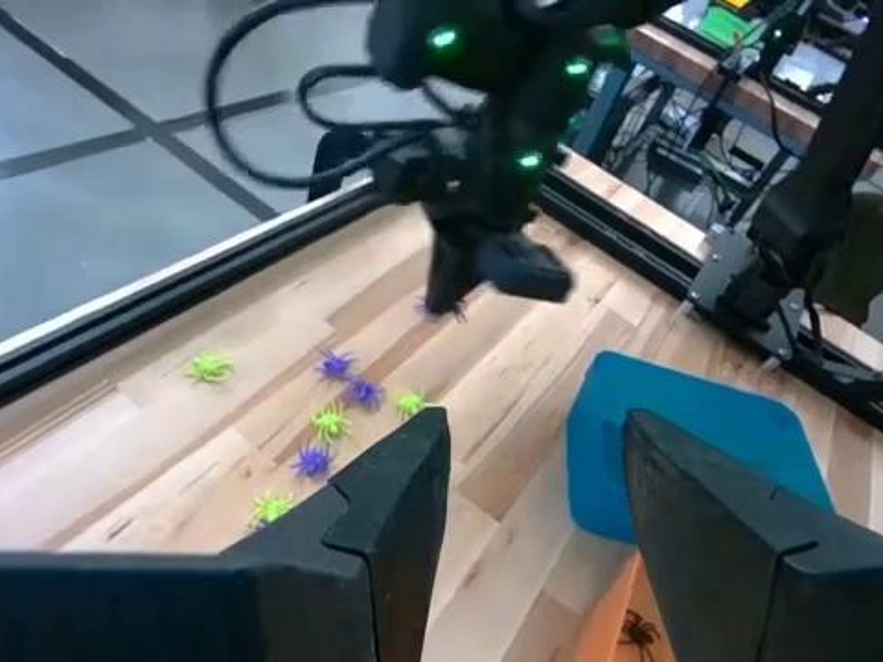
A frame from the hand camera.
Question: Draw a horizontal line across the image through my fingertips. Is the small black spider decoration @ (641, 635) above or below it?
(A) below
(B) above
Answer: A

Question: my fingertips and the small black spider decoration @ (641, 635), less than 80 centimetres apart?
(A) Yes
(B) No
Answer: A

